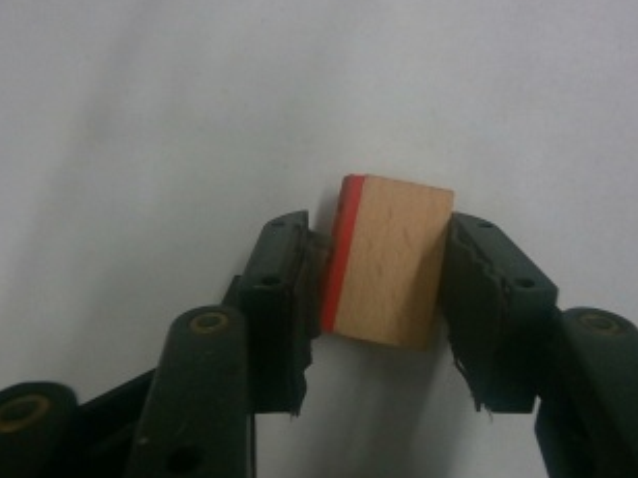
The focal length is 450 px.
Q1. What's the biggest dimension of the wooden block, in mm? Roughly is fine.
A1. ~33 mm

Q2. From the camera, how far is the wooden block, in mm? Roughly is fine.
A2. ~91 mm

Q3. Estimate the wooden block's real width, not how big it looks in the image. Answer in mm. Roughly is fine.
A3. ~22 mm

